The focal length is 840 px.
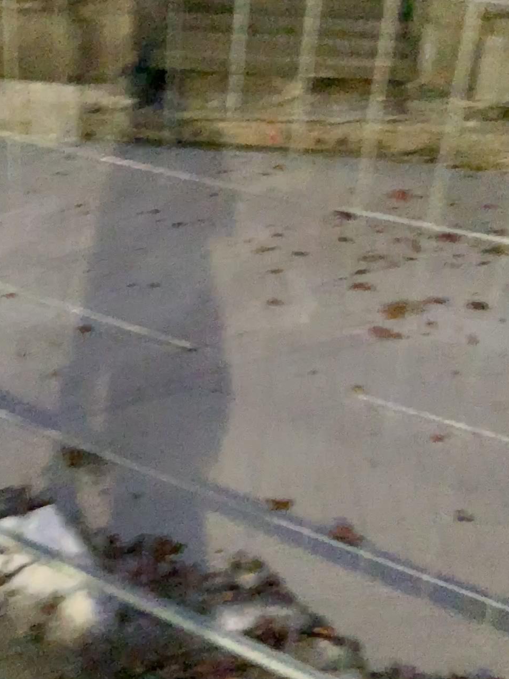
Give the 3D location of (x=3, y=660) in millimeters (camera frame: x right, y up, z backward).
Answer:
(-549, -704, -1811)

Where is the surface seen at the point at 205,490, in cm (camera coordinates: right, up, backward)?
(-14, -45, -248)

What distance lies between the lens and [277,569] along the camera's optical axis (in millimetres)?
2187

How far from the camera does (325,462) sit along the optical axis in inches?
106

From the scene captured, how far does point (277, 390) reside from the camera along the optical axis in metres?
3.10

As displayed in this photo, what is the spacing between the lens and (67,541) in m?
2.15

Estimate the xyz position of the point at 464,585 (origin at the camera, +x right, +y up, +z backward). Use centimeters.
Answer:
(54, -63, -220)

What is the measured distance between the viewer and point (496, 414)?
121 inches

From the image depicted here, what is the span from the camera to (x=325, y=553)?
89.2 inches

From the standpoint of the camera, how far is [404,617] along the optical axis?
206cm

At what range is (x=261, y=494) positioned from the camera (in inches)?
98.1

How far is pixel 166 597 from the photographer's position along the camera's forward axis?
2.01 meters
